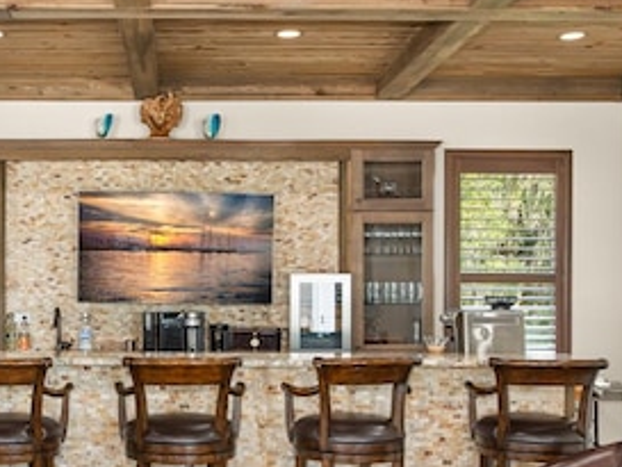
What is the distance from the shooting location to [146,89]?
659cm

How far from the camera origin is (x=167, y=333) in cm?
656

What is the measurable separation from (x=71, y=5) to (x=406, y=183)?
3.27 meters

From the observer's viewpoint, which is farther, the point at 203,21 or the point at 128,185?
the point at 128,185

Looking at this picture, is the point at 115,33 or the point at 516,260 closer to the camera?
the point at 115,33

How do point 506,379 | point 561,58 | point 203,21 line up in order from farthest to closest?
point 561,58 → point 203,21 → point 506,379

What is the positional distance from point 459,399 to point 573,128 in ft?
11.8

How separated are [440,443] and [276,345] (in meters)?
2.51

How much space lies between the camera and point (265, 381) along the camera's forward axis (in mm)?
4387

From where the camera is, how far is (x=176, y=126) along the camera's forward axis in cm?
687

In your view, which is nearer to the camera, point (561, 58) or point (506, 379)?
point (506, 379)

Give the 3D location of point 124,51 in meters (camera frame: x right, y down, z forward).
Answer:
(-1.29, -1.25, 6.00)

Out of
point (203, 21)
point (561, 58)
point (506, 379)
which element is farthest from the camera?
point (561, 58)

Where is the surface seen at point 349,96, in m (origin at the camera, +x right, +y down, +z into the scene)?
(0.28, -1.07, 7.14)

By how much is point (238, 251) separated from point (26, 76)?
2.15 metres

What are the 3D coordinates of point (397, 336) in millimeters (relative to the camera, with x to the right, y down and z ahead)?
(657, 810, 6970)

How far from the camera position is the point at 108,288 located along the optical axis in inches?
264

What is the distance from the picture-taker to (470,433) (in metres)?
4.55

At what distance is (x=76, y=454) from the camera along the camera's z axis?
421 cm

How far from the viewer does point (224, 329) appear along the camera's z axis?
22.1ft

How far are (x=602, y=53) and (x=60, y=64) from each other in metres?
3.88

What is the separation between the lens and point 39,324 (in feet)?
22.0

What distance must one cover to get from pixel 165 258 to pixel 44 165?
48.7 inches
